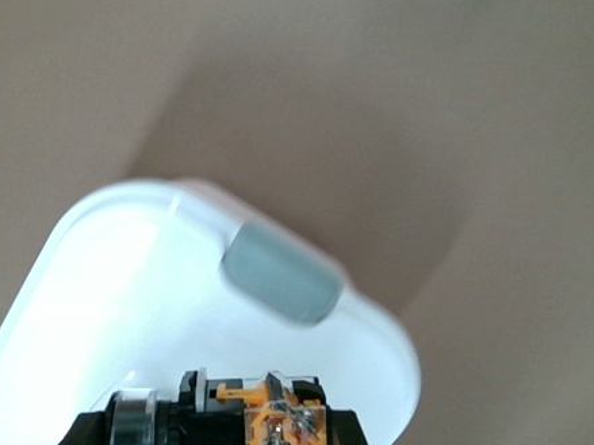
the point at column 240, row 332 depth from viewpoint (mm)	293
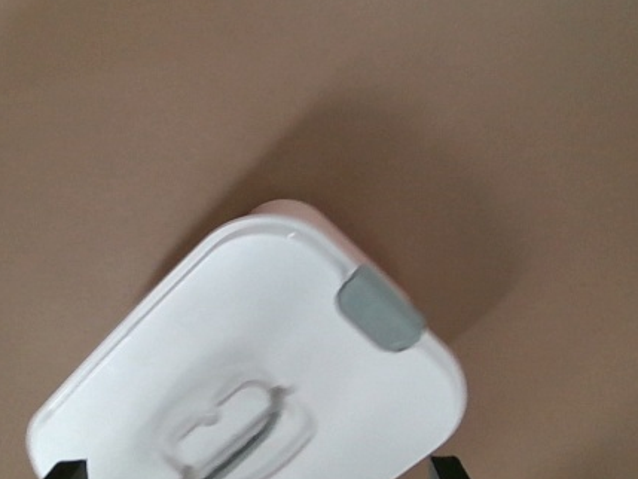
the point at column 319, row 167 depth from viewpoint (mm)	523
